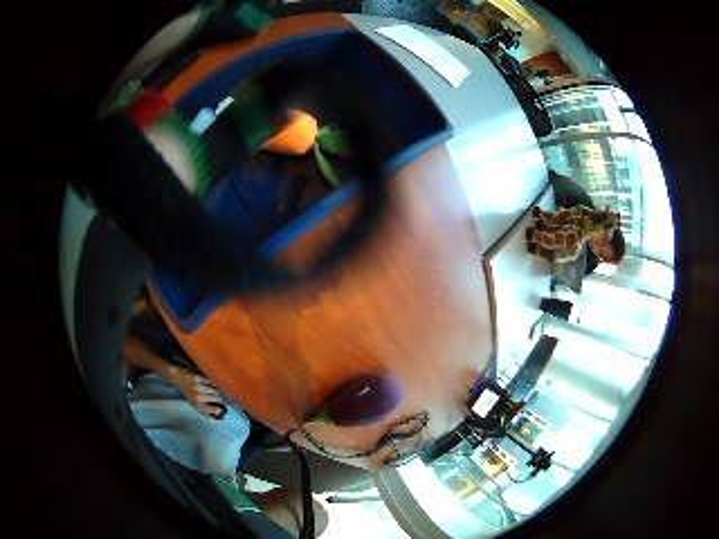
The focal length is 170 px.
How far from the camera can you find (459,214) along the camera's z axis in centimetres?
32.9

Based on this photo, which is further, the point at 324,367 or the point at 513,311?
the point at 513,311

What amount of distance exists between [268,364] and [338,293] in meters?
0.18

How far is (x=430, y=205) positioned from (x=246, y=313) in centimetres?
37.0

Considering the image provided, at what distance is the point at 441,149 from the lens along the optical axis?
11.88 inches

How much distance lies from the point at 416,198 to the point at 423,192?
0.02 m

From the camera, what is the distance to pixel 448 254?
32.9cm

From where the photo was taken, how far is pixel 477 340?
401 millimetres

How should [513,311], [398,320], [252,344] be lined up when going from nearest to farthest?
1. [252,344]
2. [398,320]
3. [513,311]

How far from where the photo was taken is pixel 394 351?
1.024ft

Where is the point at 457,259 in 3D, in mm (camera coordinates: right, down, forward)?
(199, 0, 338)

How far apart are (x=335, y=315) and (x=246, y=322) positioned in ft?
0.48

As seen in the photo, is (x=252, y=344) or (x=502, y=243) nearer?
(x=252, y=344)

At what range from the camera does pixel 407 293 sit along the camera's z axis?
1.010ft

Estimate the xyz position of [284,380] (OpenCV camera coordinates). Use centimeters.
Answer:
(-14.5, 21.9, 24.4)

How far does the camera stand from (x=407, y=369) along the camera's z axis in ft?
1.09

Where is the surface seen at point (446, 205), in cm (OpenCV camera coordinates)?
(16.5, -11.0, 31.6)

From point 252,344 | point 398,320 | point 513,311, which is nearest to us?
point 252,344

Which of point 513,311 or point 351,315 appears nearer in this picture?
point 351,315

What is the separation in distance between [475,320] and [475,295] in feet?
0.24

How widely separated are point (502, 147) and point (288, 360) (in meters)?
0.78

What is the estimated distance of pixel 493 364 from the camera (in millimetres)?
464

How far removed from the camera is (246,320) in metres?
0.22
